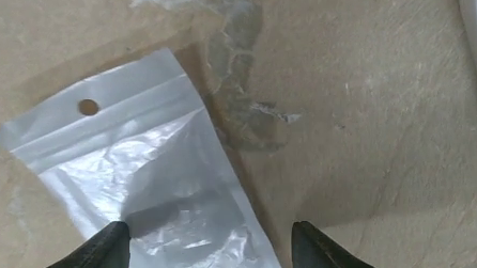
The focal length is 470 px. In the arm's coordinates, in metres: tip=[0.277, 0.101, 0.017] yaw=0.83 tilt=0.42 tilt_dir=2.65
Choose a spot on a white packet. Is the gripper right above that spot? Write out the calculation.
White packet: pixel (132, 164)
Going straight down, the gripper lands at: (211, 226)
Error right in the picture: about -0.024 m
Error up in the picture: about 0.022 m
Picture right, in the arm's axes = (cos(yaw), sin(yaw)) = (cos(0.83), sin(0.83)) = (0.675, 0.738)
Picture up, in the arm's axes = (-sin(yaw), cos(yaw)) = (-0.738, 0.675)
Move = error right * picture right + error up * picture up = -0.024 * (0.675, 0.738) + 0.022 * (-0.738, 0.675) = (-0.032, -0.003) m
New position = tip + move = (0.277, 0.101) + (-0.032, -0.003) = (0.245, 0.098) m
Distance to move = sqrt((-0.032)^2 + (-0.003)^2) = 0.032 m
Lined up (within 0.02 m)? 0.032 >= 0.02, so no
